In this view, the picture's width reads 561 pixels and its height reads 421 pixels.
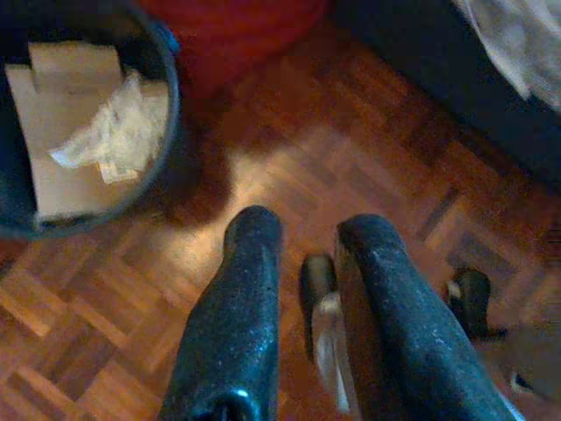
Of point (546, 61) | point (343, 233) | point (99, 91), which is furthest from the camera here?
point (99, 91)

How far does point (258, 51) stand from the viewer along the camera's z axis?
0.599 m

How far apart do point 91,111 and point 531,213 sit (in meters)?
0.761

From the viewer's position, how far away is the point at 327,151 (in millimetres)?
656

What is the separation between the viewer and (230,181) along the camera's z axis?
65.4cm

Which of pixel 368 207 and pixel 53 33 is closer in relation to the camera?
pixel 53 33

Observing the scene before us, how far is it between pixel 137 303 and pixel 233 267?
63.5cm

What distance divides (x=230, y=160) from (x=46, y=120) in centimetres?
28.8

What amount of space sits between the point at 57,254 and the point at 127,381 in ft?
0.853

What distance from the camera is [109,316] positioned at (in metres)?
0.633

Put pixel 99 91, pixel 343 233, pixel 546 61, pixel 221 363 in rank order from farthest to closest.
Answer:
pixel 99 91
pixel 546 61
pixel 343 233
pixel 221 363

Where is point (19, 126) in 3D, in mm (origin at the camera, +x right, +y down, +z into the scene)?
(-363, -117, 488)

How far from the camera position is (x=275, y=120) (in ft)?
2.164

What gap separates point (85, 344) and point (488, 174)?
0.795m

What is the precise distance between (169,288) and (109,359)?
162mm

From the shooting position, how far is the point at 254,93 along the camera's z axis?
663 millimetres

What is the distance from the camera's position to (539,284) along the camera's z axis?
641 mm

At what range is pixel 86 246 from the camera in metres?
0.643

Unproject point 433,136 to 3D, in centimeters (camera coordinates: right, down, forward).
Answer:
(28.3, -13.9, 65.5)

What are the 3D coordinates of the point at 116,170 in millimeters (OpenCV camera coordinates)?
(-237, -58, 506)

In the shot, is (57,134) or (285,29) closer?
(57,134)

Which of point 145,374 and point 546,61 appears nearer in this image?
point 546,61

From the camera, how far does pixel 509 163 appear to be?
0.650 metres
